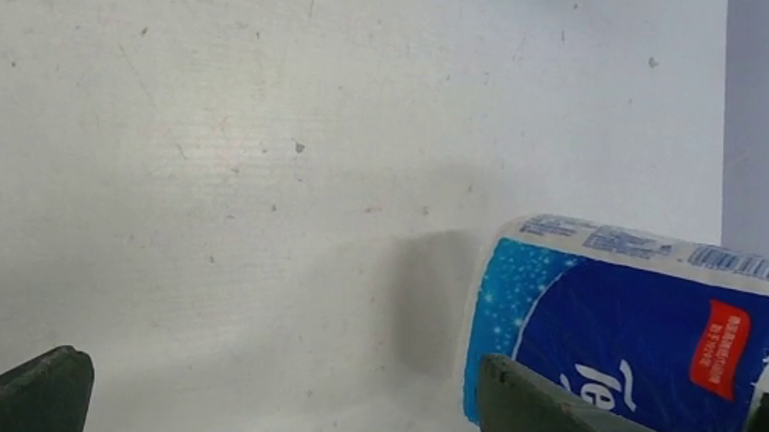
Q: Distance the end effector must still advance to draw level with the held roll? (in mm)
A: Approximately 62 millimetres.
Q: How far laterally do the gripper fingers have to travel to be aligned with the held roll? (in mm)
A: From here, 127 millimetres to the right.
